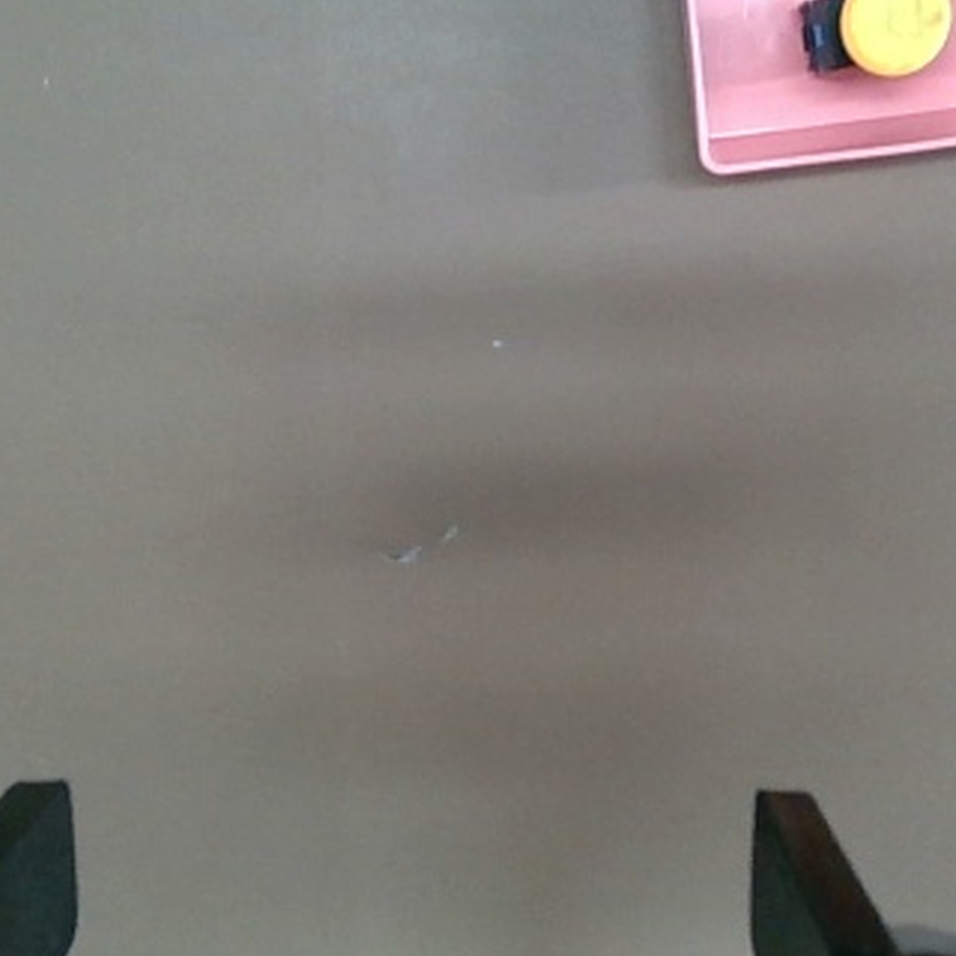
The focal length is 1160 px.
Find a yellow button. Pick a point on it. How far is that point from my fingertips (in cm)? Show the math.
Where the fingertips would meet: pixel (424, 819), depth ≈ 16.4 cm
Yellow button: pixel (894, 22), depth ≈ 41.4 cm
Forward = object depth − fingertip depth = 41.4 − 16.4 = 25.0 cm
Right of the fingertips ≈ 15.3 cm
Down from the fingertips ≈ -19.5 cm
Total distance = √(forward² + right² + down²) = √(25.0² + 15.3² + (-19.5)²) = 35.2 cm
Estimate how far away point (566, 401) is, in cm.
53.5
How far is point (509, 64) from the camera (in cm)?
49.9
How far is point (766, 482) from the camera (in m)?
0.542
